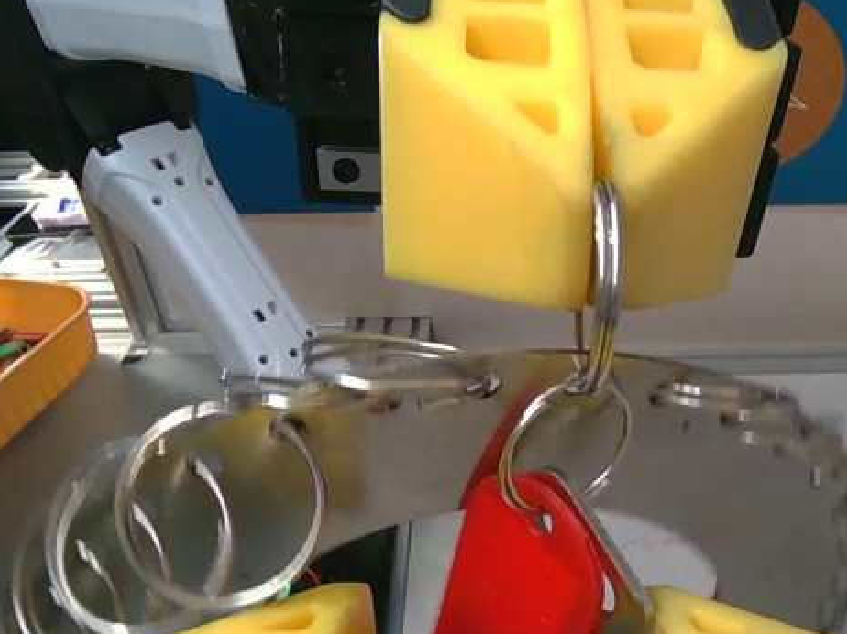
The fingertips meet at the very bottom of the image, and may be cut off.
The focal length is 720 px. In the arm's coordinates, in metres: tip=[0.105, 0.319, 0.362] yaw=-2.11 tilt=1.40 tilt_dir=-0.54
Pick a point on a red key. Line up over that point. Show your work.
Red key: pixel (516, 625)
Where the gripper would land: (503, 618)
Gap right in the image ≈ 0.001 m
Gap up in the image ≈ -0.003 m
Image right, in the arm's axes = (cos(yaw), sin(yaw)) = (cos(-2.11), sin(-2.11)) = (-0.513, -0.858)
Image up, in the arm's axes = (-sin(yaw), cos(yaw)) = (0.858, -0.513)
Move = gap right × image right + gap up × image up = 0.001 × (-0.513, -0.858) + (-0.003) × (0.858, -0.513) = (-0.003, 0.001) m
Goal = tip + move = (0.105, 0.319) + (-0.003, 0.001) = (0.102, 0.320) m
Distance to move = √((-0.003)² + 0.001²) = 0.003 m
Already lined up (within 0.02 m)? 0.003 < 0.02, so yes
